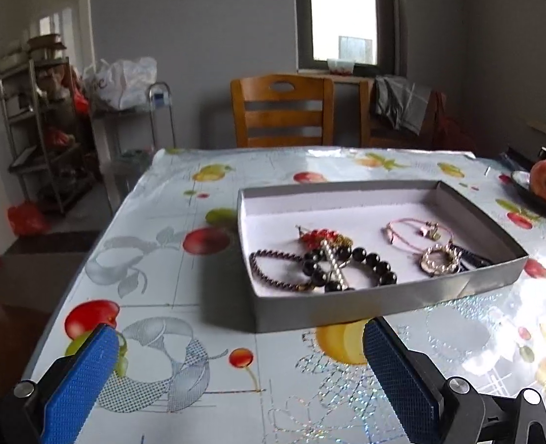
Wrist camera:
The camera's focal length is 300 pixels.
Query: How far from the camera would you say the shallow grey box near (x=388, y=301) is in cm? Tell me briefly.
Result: In camera coordinates, the shallow grey box near (x=388, y=301) has a depth of 21.6 centimetres.
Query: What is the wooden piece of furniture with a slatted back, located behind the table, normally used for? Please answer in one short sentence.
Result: It is a chair, which is normally used for sitting.
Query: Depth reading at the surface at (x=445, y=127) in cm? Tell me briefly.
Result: Seen from the camera, the surface at (x=445, y=127) lies at a depth of 114.3 centimetres.
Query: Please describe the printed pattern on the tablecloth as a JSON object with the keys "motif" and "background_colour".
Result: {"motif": "fruit", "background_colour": "white"}
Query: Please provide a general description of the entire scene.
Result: A shallow box containing beaded bracelets and other small accessories rests on a table covered with a patterned cloth, and the gripper's two fingers are visible at the lower edge of the view. Behind the table are a wooden chair, a window and grey walls. On the left, metal shelving and a stand with white plastic bags on it can be seen.
